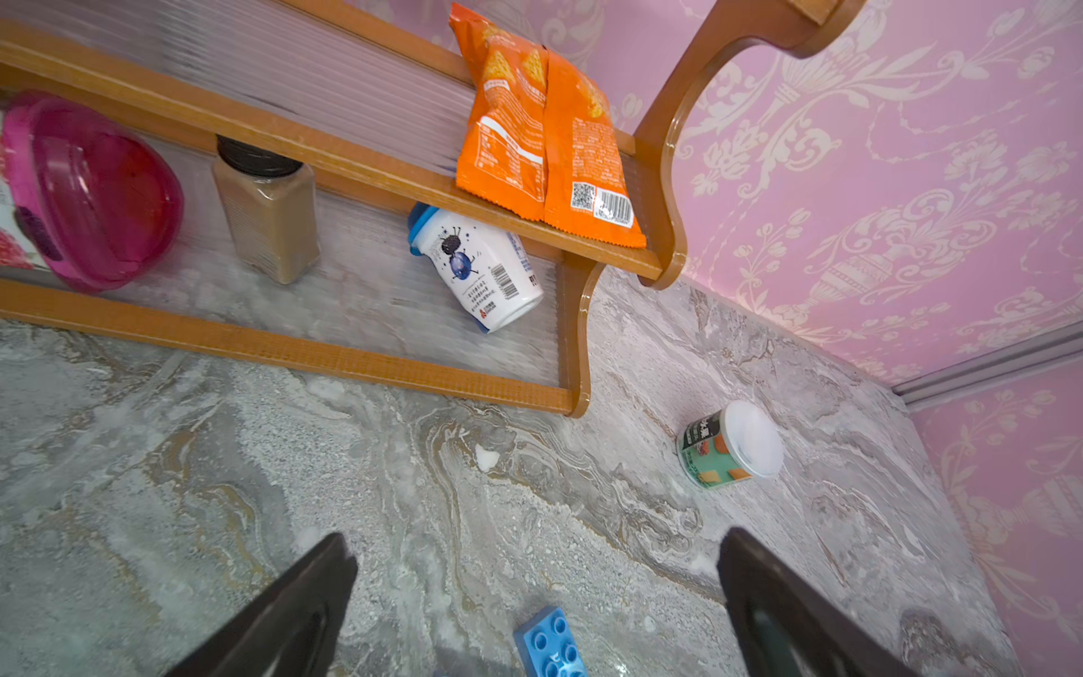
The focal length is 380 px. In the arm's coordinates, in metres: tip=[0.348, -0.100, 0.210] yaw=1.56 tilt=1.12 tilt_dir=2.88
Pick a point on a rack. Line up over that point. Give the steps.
Rack: pixel (152, 102)
Spot straight below the gripper: (398, 582)
Gap right in the picture ≈ -0.159 m
Gap up in the picture ≈ 0.158 m
Picture right, in the arm's axes = (cos(yaw), sin(yaw)) = (cos(1.56), sin(1.56)) = (0.011, 1.000)
Picture up, in the arm's axes = (-sin(yaw), cos(yaw)) = (-1.000, 0.011)
Move = gap right · picture right + gap up · picture up = -0.159 · (0.011, 1.000) + 0.158 · (-1.000, 0.011) = (-0.160, -0.157) m
Goal = tip + move = (0.348, -0.100) + (-0.160, -0.157) = (0.188, -0.257) m
Length of the move = √((-0.160)² + (-0.157)²) = 0.224 m
Lined up to begin with (within 0.02 m)? 0.224 ≥ 0.02, so no
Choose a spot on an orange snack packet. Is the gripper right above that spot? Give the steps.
Orange snack packet: pixel (588, 205)
Spot straight below the gripper: (398, 582)
Gap right in the picture ≈ 0.052 m
Gap up in the picture ≈ 0.186 m
Picture right, in the arm's axes = (cos(yaw), sin(yaw)) = (cos(1.56), sin(1.56)) = (0.011, 1.000)
Picture up, in the arm's axes = (-sin(yaw), cos(yaw)) = (-1.000, 0.011)
Move = gap right · picture right + gap up · picture up = 0.052 · (0.011, 1.000) + 0.186 · (-1.000, 0.011) = (-0.185, 0.054) m
Goal = tip + move = (0.348, -0.100) + (-0.185, 0.054) = (0.163, -0.046) m
Length of the move = √((-0.185)² + 0.054²) = 0.193 m
Lined up (within 0.02 m)? 0.193 ≥ 0.02, so no
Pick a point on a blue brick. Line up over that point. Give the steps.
Blue brick: pixel (550, 645)
Spot straight below the gripper: (398, 582)
Gap right in the picture ≈ 0.098 m
Gap up in the picture ≈ -0.032 m
Picture right, in the arm's axes = (cos(yaw), sin(yaw)) = (cos(1.56), sin(1.56)) = (0.011, 1.000)
Picture up, in the arm's axes = (-sin(yaw), cos(yaw)) = (-1.000, 0.011)
Move = gap right · picture right + gap up · picture up = 0.098 · (0.011, 1.000) + (-0.032) · (-1.000, 0.011) = (0.033, 0.098) m
Goal = tip + move = (0.348, -0.100) + (0.033, 0.098) = (0.381, -0.002) m
Length of the move = √(0.033² + 0.098²) = 0.103 m
Lined up to begin with (within 0.02 m)? 0.103 ≥ 0.02, so no
